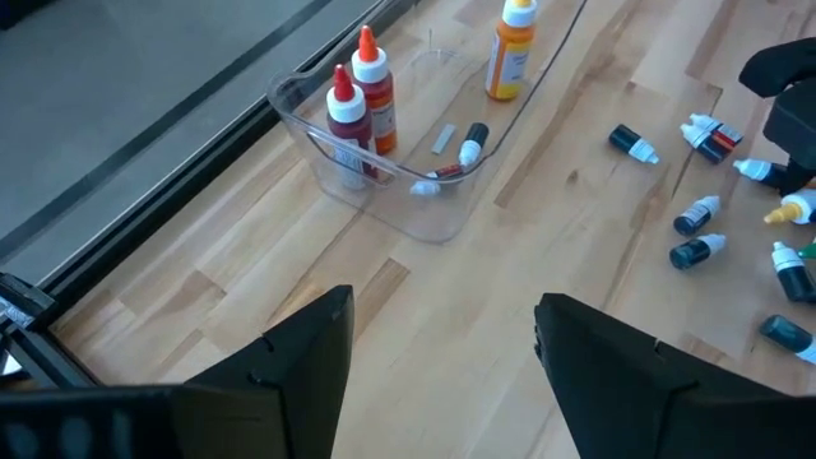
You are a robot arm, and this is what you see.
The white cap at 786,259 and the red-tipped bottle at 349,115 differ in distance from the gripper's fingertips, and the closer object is the red-tipped bottle.
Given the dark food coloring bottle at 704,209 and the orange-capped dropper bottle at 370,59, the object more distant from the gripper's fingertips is the dark food coloring bottle.
